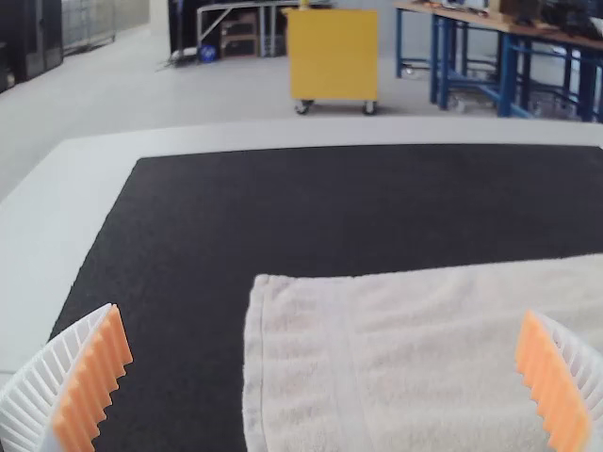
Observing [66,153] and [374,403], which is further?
[66,153]

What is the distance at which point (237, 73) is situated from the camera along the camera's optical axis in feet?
18.03

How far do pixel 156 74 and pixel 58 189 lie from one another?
218.60 inches

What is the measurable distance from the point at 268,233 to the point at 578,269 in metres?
0.36

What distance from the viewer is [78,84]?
5.56 meters

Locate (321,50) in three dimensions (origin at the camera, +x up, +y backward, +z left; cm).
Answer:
(144.5, -384.3, 2.7)

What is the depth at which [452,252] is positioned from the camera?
553mm

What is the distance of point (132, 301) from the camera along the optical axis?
0.47 metres

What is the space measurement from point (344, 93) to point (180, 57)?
359.1cm

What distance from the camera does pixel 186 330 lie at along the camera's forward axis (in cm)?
43.3

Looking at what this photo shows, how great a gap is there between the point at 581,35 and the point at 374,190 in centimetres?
322.7

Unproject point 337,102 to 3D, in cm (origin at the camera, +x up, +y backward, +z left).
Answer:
(114.2, -434.3, -10.8)

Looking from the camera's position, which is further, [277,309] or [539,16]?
[539,16]

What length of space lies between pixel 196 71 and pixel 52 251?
5.69 metres

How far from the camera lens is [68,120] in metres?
4.02

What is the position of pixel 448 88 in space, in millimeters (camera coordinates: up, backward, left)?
(1371, -4553, -1150)

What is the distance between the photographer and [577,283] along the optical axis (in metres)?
0.49

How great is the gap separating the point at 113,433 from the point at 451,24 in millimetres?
4470

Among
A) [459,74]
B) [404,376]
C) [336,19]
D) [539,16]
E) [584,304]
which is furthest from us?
[459,74]

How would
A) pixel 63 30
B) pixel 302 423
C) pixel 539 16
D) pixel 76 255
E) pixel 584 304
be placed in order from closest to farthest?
pixel 302 423 → pixel 584 304 → pixel 76 255 → pixel 539 16 → pixel 63 30

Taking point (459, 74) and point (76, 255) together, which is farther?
point (459, 74)

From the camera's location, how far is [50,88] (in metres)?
5.53

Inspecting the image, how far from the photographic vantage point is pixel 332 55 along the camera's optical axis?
151.89 inches
